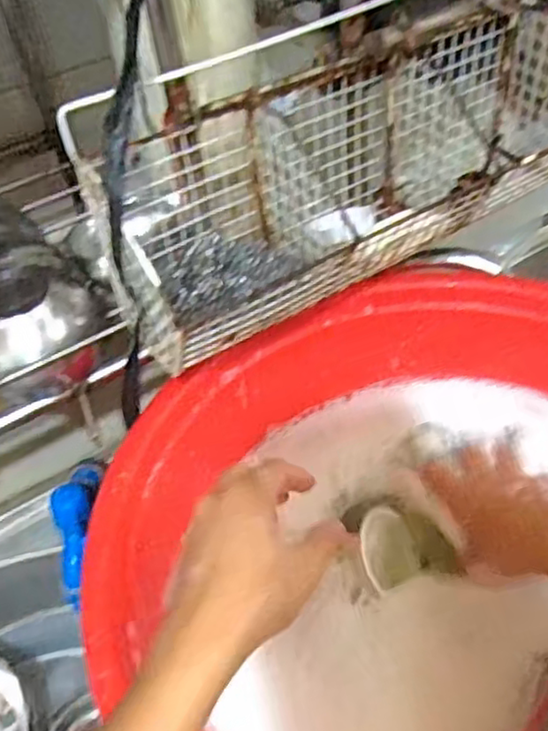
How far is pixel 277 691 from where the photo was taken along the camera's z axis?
43.1 centimetres

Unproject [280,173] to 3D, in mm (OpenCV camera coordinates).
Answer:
(5, -126, 465)

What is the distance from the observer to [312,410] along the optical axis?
0.593m

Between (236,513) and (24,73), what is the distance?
617 millimetres

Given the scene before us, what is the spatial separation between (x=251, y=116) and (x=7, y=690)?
0.507 m

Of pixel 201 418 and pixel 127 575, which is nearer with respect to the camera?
pixel 127 575

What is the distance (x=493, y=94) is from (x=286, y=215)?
0.238 metres

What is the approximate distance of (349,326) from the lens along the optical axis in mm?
566

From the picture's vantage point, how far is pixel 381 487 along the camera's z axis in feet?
1.773

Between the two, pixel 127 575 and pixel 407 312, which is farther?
pixel 407 312

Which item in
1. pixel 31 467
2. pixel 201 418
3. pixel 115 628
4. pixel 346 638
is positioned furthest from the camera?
pixel 31 467

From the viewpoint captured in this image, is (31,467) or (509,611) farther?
(31,467)

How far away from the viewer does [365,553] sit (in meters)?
0.485

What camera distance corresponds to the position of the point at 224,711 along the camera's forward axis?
42.3cm

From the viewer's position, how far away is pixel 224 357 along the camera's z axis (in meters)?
0.521

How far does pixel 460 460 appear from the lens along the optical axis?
536 mm

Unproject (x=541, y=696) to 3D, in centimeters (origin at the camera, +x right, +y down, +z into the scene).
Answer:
(16.3, 20.1, 40.3)

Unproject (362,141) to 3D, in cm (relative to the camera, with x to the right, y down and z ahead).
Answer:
(6.8, -17.1, 53.9)

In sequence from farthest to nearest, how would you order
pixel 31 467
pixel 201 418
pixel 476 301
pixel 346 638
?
1. pixel 31 467
2. pixel 476 301
3. pixel 201 418
4. pixel 346 638

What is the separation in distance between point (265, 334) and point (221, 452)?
0.097m

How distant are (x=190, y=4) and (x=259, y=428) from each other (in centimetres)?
31.2

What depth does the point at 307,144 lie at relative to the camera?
0.504 m

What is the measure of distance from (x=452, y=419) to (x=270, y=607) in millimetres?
305
